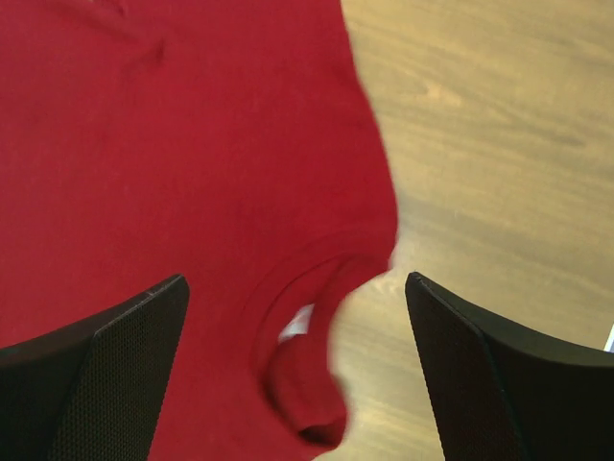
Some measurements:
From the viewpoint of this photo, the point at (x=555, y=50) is thirty-one centimetres away.
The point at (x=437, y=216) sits thirty centimetres from the camera.
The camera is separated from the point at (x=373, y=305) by thirty centimetres.
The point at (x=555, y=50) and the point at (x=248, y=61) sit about twenty-five centimetres from each other.
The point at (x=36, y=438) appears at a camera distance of seven centimetres.
